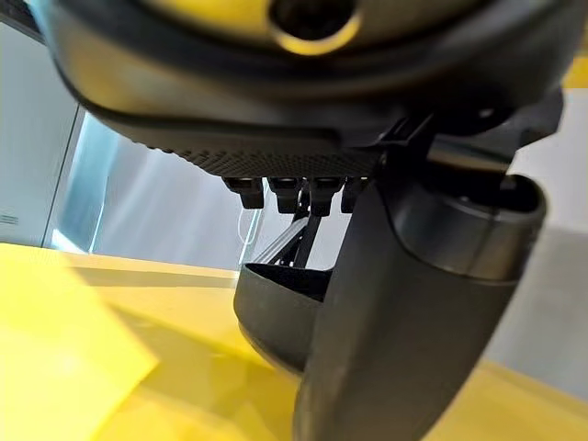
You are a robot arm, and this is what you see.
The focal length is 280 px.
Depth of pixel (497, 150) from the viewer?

Approximately 2.0 in.

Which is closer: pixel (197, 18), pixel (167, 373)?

Pixel (197, 18).

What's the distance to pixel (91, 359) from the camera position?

Approximately 4.2 in.

